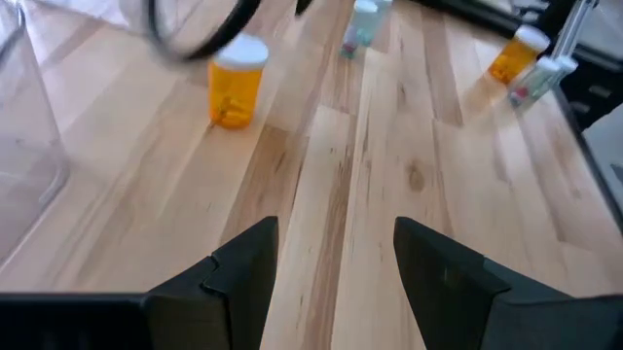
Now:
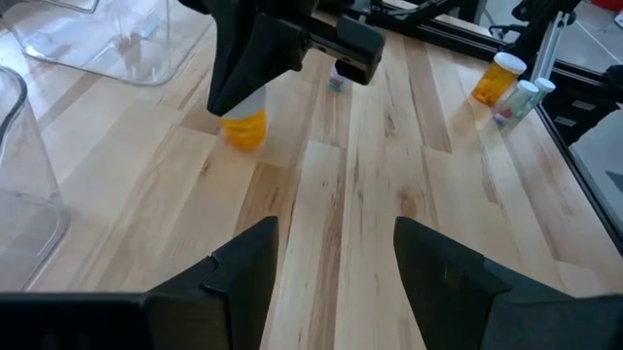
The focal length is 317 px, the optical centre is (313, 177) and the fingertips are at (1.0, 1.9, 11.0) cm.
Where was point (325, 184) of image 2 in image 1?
[333, 150]
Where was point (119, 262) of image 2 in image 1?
[121, 214]
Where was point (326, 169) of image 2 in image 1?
[335, 136]
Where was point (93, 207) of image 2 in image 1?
[95, 158]
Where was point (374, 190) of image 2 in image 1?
[383, 159]
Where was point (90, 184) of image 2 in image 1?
[92, 134]
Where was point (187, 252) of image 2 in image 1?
[190, 209]
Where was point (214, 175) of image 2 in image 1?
[220, 134]
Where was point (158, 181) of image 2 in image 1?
[162, 135]
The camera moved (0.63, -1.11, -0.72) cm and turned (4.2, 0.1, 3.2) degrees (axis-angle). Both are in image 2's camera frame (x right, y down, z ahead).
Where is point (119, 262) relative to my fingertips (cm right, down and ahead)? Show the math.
Same point in image 1: (121, 214)
Lens distortion: small
With the camera's turn undone = (121, 214) rotated by (-4.2, -0.1, -3.2) degrees = (121, 249)
Shift in y = 249 − 262 = -13 px
Pixels from centre = 249 − 177 = 72 px
Depth = (focal length × move down − pixels from centre × move ahead) / shift = (317 × (-1.11) − 72 × (-0.72)) / (-13) = (-351.87 − (-51.84)) / (-13) = -300.03 / (-13) = 23.1 cm
Right of the camera ≈ -14.4 cm
Down from the camera ≈ 6.2 cm
Offset = (right, down, depth) − fingertips = (-14.4, 6.2, 23.1) − (1.0, 1.9, 11.0) = (-15.4, 4.3, 12.1) cm
Between the fingers? no
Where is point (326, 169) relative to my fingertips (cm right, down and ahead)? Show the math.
Same point in image 1: (335, 136)
Lens distortion: small
With the camera's turn undone = (335, 136) rotated by (-4.2, -0.1, -3.2) degrees = (333, 158)
Shift in y = 158 − 169 = -11 px
Pixels from centre = 158 − 177 = -19 px
Depth = (focal length × move down − pixels from centre × move ahead) / shift = (317 × (-1.11) − (-19) × (-0.72)) / (-11) = (-351.87 − 13.68) / (-11) = -365.55 / (-11) = 33.2 cm
Right of the camera = (x − centre x) × depth / focal length = (326 − 313) × 33.2 / 317 = 1.4 cm
Down from the camera = (y − centre y) × depth / focal length = (169 − 177) × 33.2 / 317 = -0.8 cm
Offset = (right, down, depth) − fingertips = (1.4, -0.8, 33.2) − (1.0, 1.9, 11.0) = (0.4, -2.7, 22.2) cm
Between the fingers? no
